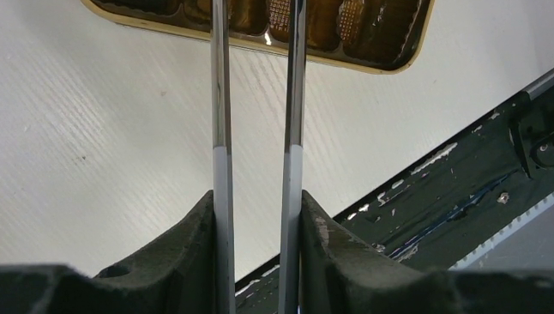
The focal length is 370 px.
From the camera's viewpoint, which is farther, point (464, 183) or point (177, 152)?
point (464, 183)

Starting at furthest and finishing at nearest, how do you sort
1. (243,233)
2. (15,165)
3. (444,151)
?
(444,151)
(243,233)
(15,165)

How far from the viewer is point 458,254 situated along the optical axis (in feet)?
1.151

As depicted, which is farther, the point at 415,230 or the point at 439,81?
the point at 415,230

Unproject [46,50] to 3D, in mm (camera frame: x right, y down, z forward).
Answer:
(-130, -60, 202)

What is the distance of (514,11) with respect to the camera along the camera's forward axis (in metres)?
0.294

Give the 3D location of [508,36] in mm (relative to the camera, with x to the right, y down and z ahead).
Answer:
(184, -96, 299)

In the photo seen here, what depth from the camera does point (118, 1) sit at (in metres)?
0.165

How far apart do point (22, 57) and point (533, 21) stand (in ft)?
1.206

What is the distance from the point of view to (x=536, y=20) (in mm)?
303

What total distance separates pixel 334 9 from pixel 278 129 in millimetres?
91

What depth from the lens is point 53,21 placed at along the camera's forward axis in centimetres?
19.9

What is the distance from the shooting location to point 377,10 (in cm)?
23.9

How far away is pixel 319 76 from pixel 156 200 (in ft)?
0.460

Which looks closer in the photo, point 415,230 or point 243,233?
point 243,233

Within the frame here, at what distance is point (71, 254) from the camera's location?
24.1 centimetres

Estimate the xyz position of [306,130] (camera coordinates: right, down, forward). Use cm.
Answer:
(2.1, -1.9, 26.8)

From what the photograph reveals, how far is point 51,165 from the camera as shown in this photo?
0.221m

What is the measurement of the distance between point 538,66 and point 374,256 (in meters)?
0.322

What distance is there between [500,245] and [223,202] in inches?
13.46

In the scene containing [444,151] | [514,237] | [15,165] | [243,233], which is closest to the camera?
[15,165]

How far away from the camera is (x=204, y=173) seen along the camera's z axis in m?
0.254

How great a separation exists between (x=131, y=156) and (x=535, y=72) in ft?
1.087
